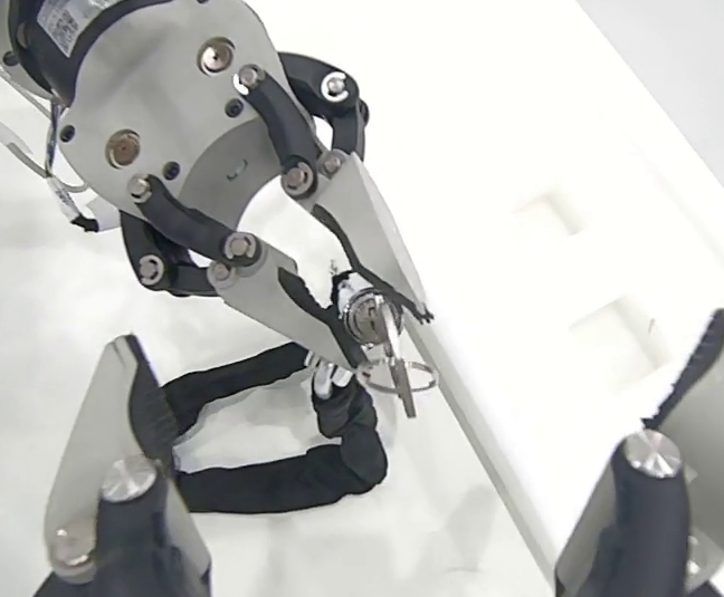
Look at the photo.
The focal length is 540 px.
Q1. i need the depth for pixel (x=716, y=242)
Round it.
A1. Roughly 0.32 m.

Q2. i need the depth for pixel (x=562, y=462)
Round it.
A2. Roughly 0.28 m.

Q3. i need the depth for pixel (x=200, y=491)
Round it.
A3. Roughly 0.31 m.

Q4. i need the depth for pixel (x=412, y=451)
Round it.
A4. Roughly 0.32 m.

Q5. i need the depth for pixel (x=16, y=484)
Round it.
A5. Roughly 0.33 m.

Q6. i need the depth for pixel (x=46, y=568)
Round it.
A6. Roughly 0.31 m.

